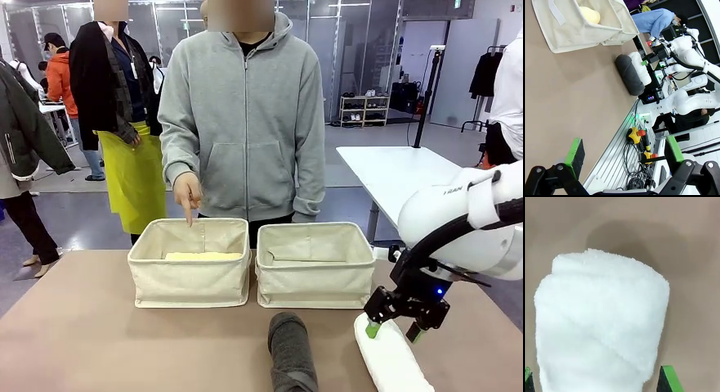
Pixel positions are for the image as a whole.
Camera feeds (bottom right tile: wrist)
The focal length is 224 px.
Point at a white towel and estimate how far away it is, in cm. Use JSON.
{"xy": [598, 349], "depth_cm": 12.1}
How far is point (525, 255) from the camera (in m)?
0.192
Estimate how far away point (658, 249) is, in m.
0.160
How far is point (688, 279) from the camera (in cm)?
16.3
